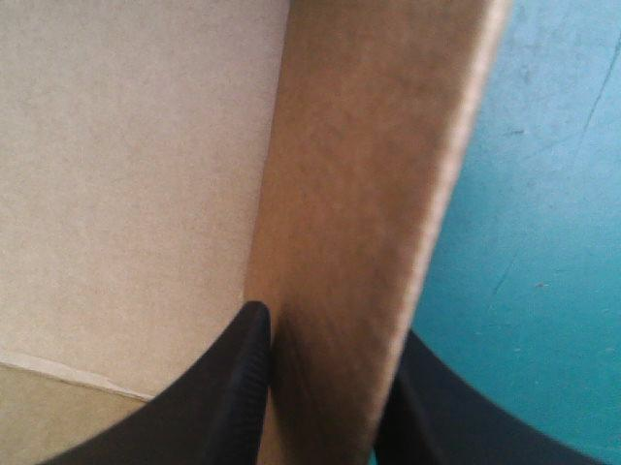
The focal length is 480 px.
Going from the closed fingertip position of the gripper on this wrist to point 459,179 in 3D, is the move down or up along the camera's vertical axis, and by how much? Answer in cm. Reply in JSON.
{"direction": "up", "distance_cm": 4.2}

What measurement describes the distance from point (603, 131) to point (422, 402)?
12.2 centimetres

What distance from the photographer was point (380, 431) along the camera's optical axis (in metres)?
0.098

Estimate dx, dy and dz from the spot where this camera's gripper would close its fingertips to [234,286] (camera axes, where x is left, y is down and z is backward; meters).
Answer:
(0.030, -0.003, -0.063)

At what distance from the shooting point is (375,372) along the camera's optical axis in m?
0.078

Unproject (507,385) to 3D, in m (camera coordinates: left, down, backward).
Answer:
(-0.075, 0.066, -0.182)

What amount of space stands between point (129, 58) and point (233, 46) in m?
0.038

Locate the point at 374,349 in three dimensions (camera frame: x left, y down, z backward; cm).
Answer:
(-1.1, 2.3, -7.9)

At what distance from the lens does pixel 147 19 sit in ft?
0.538

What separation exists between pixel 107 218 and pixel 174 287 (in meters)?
0.037

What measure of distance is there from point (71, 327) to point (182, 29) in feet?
0.419

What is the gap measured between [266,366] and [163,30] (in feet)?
0.387

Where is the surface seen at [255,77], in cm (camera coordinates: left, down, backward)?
(1.8, -4.5, -16.4)

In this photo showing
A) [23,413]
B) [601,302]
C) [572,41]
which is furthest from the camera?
[23,413]

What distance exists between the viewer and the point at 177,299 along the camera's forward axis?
7.45 inches

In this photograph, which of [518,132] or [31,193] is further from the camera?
[31,193]

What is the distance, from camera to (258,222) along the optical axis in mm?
169

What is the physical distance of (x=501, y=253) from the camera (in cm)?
16.9

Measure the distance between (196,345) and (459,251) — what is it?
10.8 cm

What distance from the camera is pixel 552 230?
165 mm

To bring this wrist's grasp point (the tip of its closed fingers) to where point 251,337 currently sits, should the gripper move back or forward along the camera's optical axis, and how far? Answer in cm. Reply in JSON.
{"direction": "back", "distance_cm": 2.5}

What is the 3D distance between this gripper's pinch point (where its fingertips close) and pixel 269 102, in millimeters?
83

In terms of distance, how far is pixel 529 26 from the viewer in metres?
0.149

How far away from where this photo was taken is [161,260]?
0.611 ft

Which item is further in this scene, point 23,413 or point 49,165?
point 23,413

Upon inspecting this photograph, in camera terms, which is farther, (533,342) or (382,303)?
(533,342)

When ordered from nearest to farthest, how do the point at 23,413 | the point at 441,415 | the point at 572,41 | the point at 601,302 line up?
the point at 441,415
the point at 572,41
the point at 601,302
the point at 23,413
